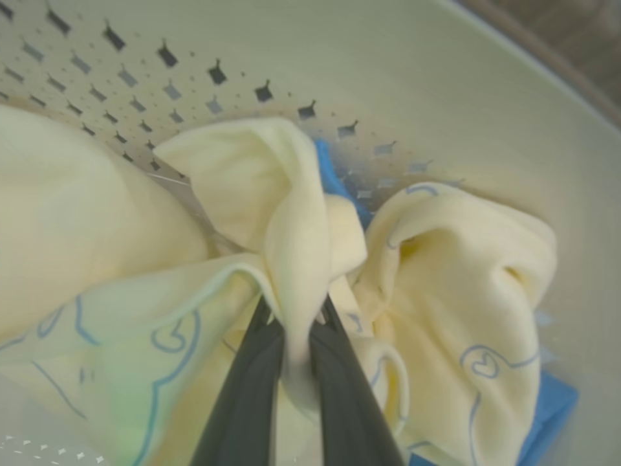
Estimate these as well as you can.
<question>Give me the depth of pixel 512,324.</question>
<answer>around 0.089 m</answer>
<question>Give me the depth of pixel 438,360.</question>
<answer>around 0.108 m</answer>
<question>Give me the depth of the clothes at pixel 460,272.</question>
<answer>around 0.092 m</answer>
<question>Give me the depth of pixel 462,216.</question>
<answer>around 0.088 m</answer>
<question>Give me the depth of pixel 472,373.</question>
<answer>around 0.103 m</answer>
